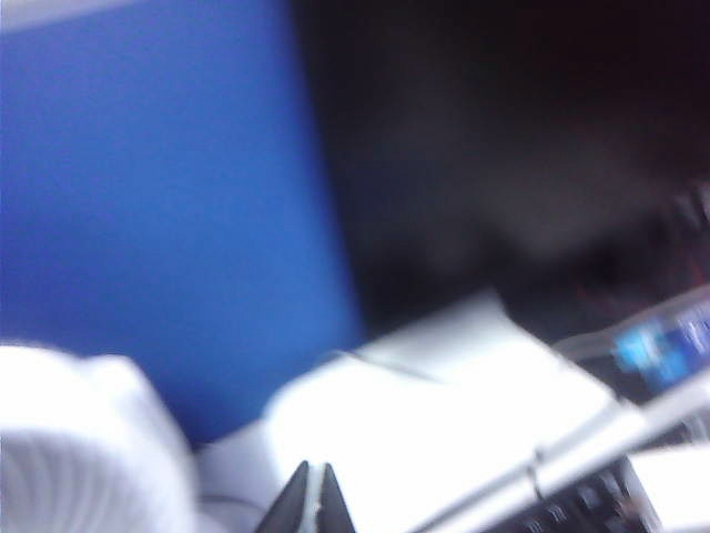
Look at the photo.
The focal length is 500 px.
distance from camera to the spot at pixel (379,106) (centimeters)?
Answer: 27.2
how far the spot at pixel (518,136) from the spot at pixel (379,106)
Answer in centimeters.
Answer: 9.2
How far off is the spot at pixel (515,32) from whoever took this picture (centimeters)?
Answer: 27.0
